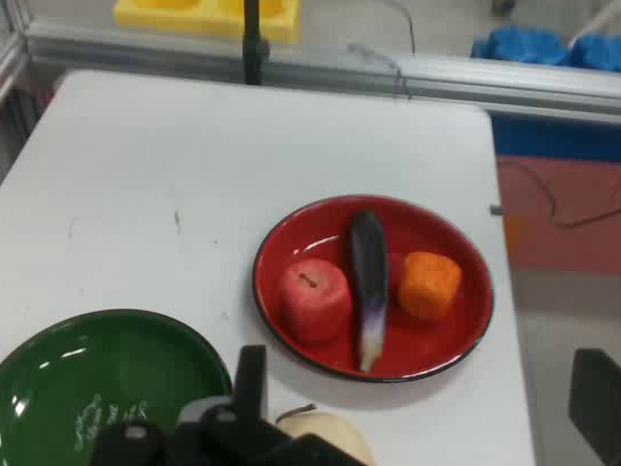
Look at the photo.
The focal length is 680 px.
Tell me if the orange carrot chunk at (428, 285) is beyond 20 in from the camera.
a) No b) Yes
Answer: b
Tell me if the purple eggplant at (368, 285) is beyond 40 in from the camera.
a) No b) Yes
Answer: a
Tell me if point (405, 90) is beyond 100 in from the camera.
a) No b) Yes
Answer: a
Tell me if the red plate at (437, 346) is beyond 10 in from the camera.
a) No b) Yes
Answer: b
